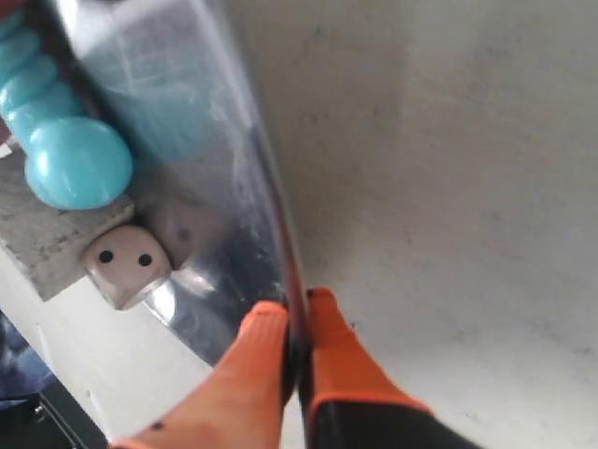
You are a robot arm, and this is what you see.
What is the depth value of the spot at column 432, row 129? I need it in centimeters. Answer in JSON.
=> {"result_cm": 12.4}
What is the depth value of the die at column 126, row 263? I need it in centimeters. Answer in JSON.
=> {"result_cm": 19.1}
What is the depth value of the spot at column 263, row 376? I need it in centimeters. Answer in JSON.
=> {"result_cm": 7.9}
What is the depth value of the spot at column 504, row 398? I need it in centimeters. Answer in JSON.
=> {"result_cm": 14.3}
